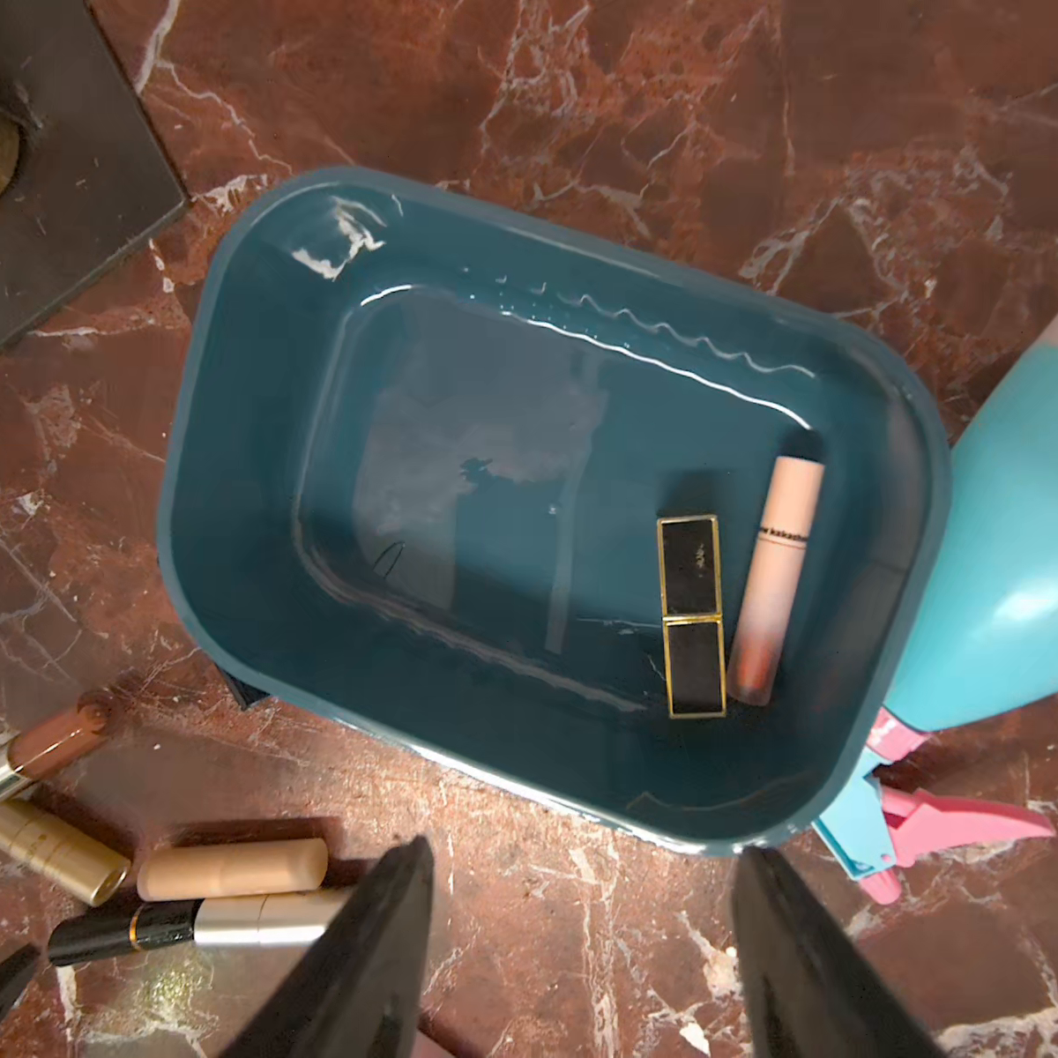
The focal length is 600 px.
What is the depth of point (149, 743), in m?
0.29
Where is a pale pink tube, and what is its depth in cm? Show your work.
Location: (794, 490)
Endpoints: (744, 702), (801, 460)
Size in pixels = √((801 − 744)² + (702 − 460)²) = 249 px
Actual size ≈ 9.0 cm
Distance = focal length × actual size / size in pixels = 600 × 9.0 / 249 = 21.7 cm
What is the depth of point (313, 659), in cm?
22.3
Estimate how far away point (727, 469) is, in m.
0.24
